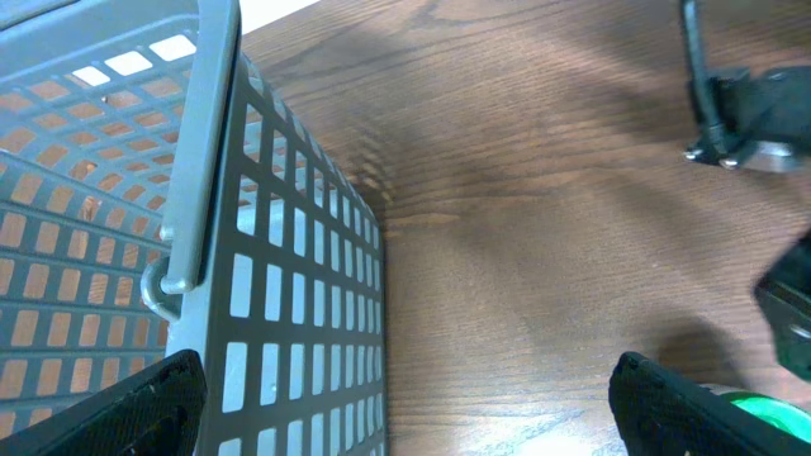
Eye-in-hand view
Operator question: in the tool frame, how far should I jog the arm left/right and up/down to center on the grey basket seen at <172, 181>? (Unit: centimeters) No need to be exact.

left: 8, up: 3

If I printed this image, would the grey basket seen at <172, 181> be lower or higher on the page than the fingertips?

higher

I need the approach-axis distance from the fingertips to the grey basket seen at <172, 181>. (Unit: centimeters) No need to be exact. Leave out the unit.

6

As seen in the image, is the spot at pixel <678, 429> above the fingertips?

no

